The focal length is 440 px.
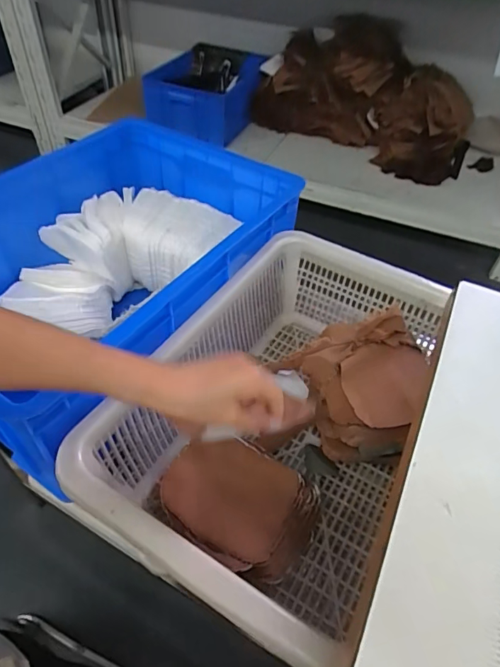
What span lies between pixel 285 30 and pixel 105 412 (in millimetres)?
2219

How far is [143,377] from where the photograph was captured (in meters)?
0.335

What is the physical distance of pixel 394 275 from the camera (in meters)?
0.615

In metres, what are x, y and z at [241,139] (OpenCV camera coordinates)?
(-0.037, -0.899, 2.068)

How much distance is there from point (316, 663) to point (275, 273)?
0.475 metres

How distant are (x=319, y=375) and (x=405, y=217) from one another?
1299 millimetres

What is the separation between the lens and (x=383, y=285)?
0.630 m

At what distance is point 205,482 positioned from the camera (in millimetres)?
508

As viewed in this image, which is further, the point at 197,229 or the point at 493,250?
the point at 493,250

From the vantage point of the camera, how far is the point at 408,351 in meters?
0.551

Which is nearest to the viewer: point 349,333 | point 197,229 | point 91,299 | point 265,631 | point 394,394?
point 265,631

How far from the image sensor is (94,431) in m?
0.426

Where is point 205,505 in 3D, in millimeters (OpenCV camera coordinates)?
(-49, 193, 497)

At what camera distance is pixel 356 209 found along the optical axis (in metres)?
1.670

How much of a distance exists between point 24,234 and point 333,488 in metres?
0.586

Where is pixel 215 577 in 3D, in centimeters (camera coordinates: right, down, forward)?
(-2.7, 19.0, 34.6)

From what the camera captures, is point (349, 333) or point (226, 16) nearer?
point (349, 333)

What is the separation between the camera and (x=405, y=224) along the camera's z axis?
166.7cm

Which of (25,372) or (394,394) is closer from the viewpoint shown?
(25,372)

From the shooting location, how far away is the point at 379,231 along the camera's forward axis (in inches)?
68.02

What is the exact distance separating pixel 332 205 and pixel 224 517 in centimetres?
141.1

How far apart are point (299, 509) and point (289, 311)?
0.326 meters

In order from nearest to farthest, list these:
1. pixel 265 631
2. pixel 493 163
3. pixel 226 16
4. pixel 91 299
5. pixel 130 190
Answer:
pixel 265 631
pixel 91 299
pixel 130 190
pixel 493 163
pixel 226 16
